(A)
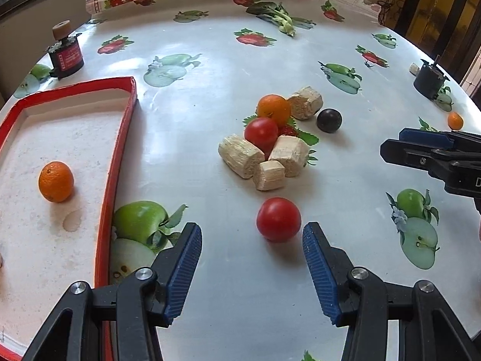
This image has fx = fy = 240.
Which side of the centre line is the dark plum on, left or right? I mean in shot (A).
right
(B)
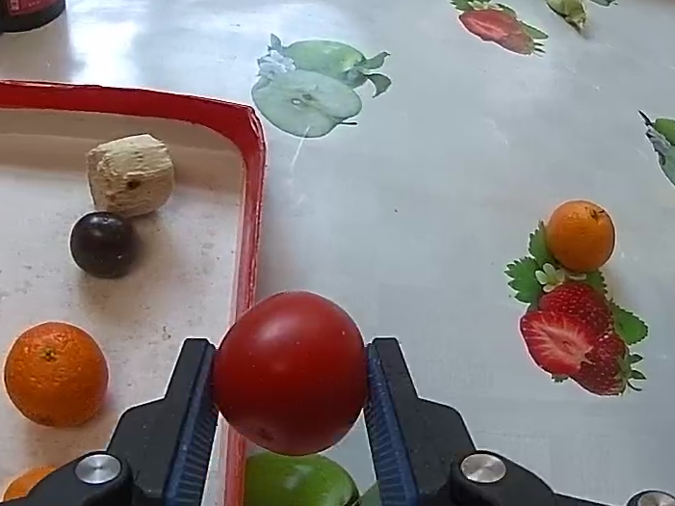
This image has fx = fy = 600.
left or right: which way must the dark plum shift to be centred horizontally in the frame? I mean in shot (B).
right
